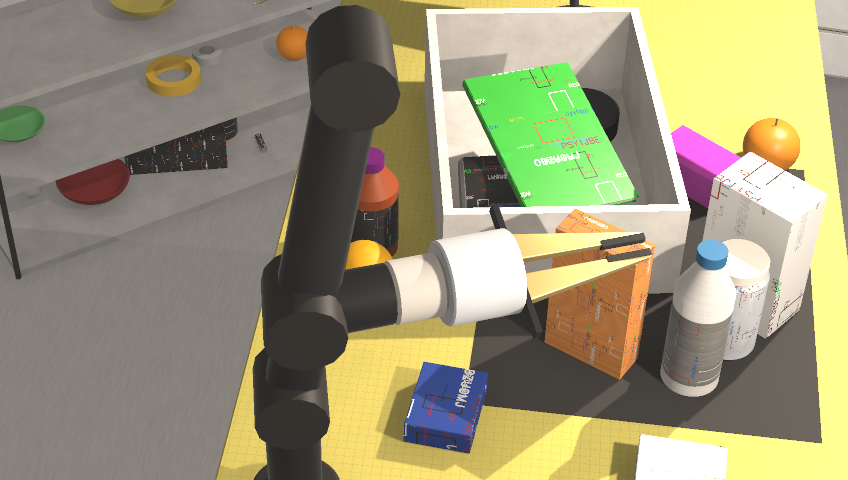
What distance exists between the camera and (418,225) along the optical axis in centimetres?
183.9

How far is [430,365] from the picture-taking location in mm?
1638

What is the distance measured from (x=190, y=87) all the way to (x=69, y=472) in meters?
0.84

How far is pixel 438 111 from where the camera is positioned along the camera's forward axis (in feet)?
5.91

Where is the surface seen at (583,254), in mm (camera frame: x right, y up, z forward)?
(158, -14, 1590)

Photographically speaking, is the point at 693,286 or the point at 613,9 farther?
the point at 613,9

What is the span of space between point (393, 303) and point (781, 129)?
785mm

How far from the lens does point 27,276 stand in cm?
309.3

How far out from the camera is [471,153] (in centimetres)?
193.2

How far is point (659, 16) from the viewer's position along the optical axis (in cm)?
216.2

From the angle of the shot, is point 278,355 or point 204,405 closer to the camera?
point 278,355

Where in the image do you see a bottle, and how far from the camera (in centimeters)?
(699, 323), 157.9 centimeters

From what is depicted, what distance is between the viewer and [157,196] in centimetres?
325.3

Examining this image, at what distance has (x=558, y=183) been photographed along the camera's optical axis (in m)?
1.76

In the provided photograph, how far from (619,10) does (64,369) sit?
4.613 feet

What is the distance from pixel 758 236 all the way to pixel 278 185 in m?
1.79

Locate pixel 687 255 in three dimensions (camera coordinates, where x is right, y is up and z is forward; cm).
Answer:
(29.7, -1.7, 180.9)
